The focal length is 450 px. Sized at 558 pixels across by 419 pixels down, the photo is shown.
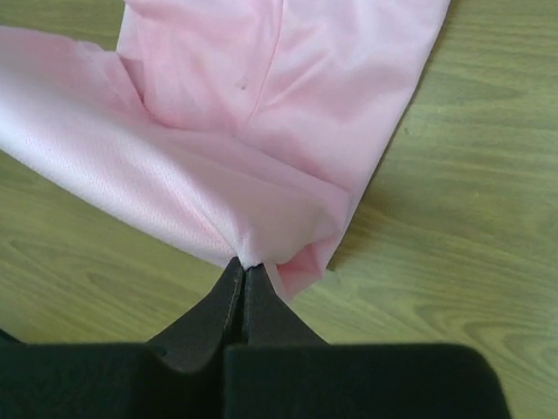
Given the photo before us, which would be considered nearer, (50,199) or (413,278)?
(413,278)

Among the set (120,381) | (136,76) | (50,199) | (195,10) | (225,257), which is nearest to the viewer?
(120,381)

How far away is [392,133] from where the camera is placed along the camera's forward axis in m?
0.271

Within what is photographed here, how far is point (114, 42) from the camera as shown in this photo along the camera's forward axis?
36.6cm

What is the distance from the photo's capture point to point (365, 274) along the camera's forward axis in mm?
289

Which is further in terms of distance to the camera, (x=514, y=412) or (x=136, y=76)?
(x=136, y=76)

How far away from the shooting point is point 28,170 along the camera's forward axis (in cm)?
43.3

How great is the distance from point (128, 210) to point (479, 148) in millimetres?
194

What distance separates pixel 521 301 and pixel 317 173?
0.460 ft

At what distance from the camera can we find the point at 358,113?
0.915ft

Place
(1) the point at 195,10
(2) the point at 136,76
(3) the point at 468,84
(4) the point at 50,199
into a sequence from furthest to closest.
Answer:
(4) the point at 50,199, (2) the point at 136,76, (1) the point at 195,10, (3) the point at 468,84

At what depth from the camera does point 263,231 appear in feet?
0.484

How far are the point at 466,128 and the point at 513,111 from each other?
0.080ft

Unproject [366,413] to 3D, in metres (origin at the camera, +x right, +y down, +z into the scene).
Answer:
(0.006, 0.014, 0.031)

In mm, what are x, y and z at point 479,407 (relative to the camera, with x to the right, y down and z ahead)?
(14, 14, 32)

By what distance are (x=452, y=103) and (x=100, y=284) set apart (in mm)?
329

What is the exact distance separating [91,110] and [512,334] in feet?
0.814

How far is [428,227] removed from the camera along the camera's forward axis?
269 mm

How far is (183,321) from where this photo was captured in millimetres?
93

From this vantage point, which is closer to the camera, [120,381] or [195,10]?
[120,381]

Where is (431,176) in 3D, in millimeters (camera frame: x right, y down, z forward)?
(90, -20, 265)

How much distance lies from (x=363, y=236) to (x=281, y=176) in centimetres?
6.6

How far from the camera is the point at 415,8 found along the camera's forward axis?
258mm
